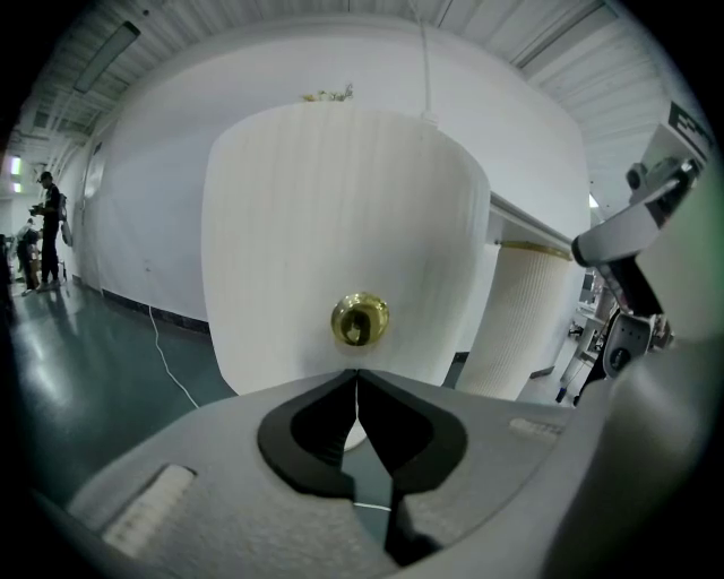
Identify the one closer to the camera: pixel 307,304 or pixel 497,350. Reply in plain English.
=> Going with pixel 307,304.
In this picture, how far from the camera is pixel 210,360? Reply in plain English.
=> 25.4in, roughly.
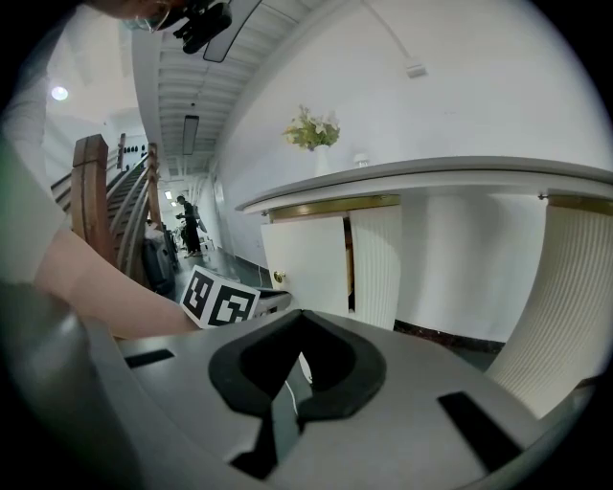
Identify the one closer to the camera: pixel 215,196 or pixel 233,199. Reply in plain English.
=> Going with pixel 233,199.
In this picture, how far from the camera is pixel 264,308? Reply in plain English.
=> 8.8in, roughly.
